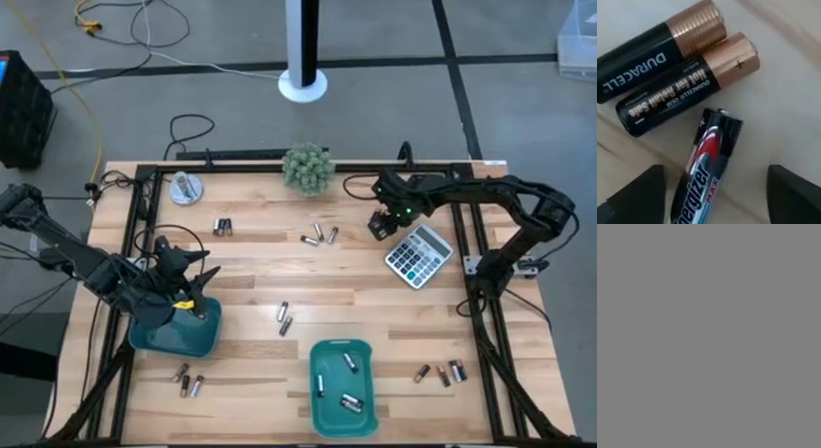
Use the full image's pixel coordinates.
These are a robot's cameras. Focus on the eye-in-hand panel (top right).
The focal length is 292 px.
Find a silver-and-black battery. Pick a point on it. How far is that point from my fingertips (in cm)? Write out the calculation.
Where the fingertips would meet: pixel (715, 177), depth ≈ 10.9 cm
Silver-and-black battery: pixel (700, 185), depth ≈ 9.6 cm
Ahead = object depth - fingertip depth = 9.6 - 10.9 = -1.3 cm
Right of the fingertips ≈ -0.6 cm
Down from the fingertips ≈ 0.0 cm
Total distance = √(ahead² + right² + down²) = √((-1.3)² + (-0.6)² + 0.0²) = 1.4 cm
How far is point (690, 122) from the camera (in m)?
0.102
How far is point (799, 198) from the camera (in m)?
0.076
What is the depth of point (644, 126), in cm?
9.0
